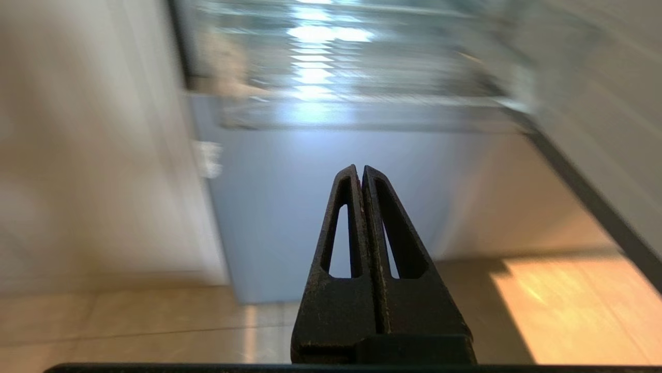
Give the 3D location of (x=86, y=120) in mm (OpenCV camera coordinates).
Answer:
(-488, -123, 667)

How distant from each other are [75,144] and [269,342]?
29.25 inches

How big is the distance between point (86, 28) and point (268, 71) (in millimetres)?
297

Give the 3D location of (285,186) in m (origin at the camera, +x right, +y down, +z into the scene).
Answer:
(-0.104, 0.007, 0.742)

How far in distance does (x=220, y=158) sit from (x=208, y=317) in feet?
2.12

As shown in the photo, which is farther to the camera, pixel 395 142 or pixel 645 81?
pixel 395 142

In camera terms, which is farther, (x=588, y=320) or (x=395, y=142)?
(x=588, y=320)

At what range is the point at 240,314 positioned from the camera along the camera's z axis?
1088mm

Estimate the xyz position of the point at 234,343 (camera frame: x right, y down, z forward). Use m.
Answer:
(-0.300, 0.487, 1.023)

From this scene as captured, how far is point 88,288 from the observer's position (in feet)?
3.51

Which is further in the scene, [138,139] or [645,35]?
[138,139]

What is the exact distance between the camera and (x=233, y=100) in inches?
23.10

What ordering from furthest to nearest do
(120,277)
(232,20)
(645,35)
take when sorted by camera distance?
(120,277), (232,20), (645,35)

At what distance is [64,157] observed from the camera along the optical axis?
72.0 cm

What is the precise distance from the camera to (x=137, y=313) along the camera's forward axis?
41.62 inches

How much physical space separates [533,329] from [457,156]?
0.78 m

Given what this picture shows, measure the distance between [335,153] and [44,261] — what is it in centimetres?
90.9

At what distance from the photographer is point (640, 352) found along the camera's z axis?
1103mm

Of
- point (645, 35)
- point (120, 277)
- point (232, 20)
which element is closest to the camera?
point (645, 35)

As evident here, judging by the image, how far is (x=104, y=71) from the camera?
60.7 cm

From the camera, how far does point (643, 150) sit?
37.0 centimetres

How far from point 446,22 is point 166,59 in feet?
1.67

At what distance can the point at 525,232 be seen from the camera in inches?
44.45
